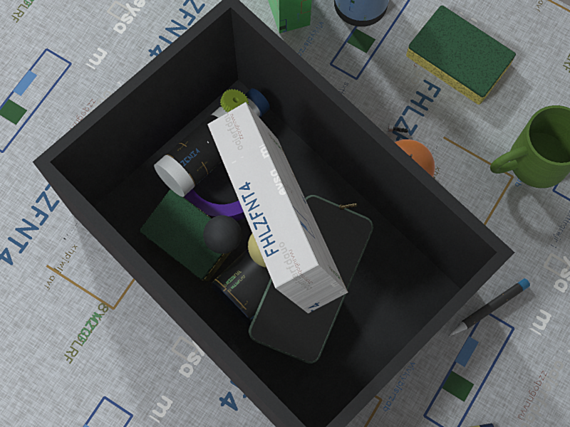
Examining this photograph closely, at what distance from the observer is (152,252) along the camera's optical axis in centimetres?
100.4

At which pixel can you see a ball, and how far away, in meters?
(222, 234), 0.914 meters

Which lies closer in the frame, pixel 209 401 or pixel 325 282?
pixel 325 282

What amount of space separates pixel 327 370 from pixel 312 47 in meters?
0.386

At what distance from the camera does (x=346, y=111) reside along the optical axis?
87.4 centimetres

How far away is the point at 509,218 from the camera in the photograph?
102.0 centimetres

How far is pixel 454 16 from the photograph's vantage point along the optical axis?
1065 mm

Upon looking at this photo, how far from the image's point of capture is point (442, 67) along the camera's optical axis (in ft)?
3.429

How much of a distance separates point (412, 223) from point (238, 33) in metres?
0.271

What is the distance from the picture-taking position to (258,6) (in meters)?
1.099

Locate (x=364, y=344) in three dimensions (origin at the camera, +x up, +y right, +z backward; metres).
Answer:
(-0.142, 0.086, -0.975)

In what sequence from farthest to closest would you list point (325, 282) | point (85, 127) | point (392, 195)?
point (392, 195) > point (85, 127) > point (325, 282)

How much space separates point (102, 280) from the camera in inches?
39.28

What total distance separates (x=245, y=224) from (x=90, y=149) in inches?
7.96

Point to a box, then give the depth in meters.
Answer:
[276,210], 0.785 meters

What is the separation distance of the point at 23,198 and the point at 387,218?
413 mm

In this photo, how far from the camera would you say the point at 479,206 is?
3.362ft

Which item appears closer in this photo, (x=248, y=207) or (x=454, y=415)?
(x=248, y=207)

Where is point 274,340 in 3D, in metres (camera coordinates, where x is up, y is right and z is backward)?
(-0.127, -0.010, -0.902)
